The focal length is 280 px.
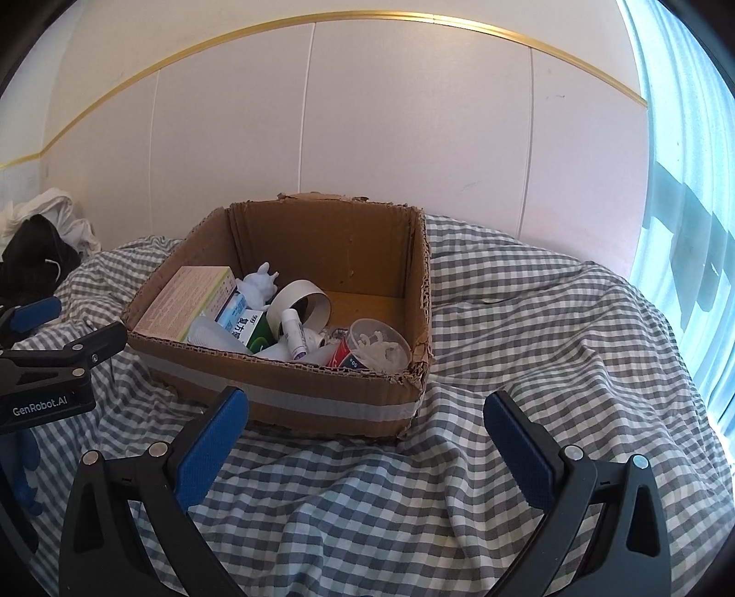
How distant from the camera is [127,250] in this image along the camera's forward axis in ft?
1.386

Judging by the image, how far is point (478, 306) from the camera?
0.363 meters

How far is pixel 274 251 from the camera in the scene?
15.07 inches

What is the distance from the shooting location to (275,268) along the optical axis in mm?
405

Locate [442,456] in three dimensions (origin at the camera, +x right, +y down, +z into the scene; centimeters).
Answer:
(6.5, 13.1, 21.8)

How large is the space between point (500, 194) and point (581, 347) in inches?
11.24

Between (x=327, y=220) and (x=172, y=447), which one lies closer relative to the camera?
(x=172, y=447)

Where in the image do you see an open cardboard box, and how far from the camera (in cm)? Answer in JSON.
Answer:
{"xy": [294, 395], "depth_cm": 19.3}

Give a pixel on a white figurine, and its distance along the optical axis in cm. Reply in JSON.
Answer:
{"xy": [260, 287], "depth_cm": 32.7}

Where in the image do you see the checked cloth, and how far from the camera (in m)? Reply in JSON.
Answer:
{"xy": [528, 331], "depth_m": 0.316}

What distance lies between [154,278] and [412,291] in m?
0.279

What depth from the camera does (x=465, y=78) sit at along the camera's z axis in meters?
0.337

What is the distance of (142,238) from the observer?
1.580 feet

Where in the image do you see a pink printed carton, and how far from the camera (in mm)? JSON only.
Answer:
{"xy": [184, 299], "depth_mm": 229}

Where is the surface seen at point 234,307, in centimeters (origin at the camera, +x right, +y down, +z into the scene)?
(-13.7, 0.0, 27.0)

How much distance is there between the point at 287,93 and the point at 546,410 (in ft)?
1.924

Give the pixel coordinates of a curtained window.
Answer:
[689,184]

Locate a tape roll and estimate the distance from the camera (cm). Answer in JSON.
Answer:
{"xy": [299, 294], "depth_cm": 30.7}

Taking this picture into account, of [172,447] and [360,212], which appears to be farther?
[360,212]

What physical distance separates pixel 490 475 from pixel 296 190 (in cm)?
49.6

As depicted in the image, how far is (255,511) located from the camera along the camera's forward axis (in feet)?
0.584

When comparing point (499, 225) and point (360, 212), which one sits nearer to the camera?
point (360, 212)

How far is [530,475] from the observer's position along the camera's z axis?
6.4cm
